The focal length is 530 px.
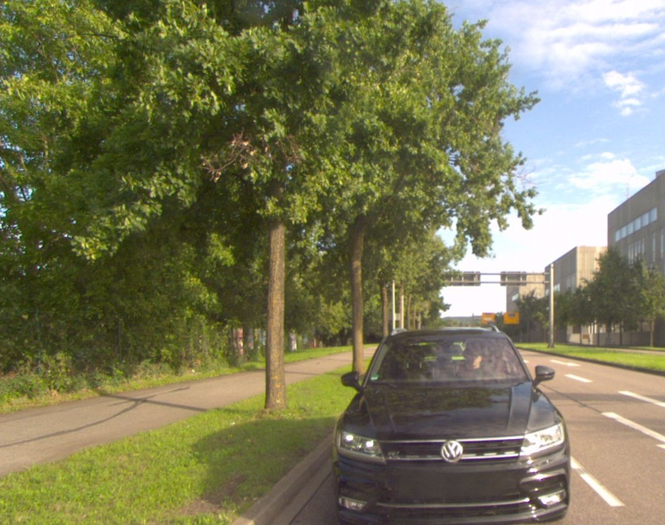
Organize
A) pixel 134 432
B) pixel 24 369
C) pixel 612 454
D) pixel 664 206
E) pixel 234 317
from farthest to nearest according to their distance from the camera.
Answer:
pixel 664 206
pixel 234 317
pixel 24 369
pixel 134 432
pixel 612 454

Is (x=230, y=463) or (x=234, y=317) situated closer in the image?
(x=230, y=463)

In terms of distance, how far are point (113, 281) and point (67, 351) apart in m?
3.23

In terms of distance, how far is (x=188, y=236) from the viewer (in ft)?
42.4

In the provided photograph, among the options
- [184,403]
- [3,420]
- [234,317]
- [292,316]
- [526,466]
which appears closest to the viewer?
[526,466]

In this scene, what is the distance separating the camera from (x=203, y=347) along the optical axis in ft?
63.4

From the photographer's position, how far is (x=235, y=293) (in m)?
27.1

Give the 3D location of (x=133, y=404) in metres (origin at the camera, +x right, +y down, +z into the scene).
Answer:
(-4.23, 3.20, 12.36)

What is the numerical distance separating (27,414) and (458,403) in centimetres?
943

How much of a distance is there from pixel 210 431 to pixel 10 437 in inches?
111

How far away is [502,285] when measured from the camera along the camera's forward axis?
1675 inches

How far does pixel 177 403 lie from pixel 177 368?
4.18m

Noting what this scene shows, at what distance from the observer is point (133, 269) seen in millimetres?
14668

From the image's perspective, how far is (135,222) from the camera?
758cm

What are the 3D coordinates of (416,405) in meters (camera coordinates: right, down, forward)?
(0.75, 1.25, 4.46)

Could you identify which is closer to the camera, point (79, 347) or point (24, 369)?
point (24, 369)

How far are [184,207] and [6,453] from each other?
13.3 feet

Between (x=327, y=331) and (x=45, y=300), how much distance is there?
179ft

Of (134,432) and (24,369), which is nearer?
(134,432)

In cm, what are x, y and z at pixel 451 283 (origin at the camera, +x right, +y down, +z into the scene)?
(882, 156, 3782)

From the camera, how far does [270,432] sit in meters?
8.51

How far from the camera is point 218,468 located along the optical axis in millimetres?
6421

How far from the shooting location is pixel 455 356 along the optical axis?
196 inches
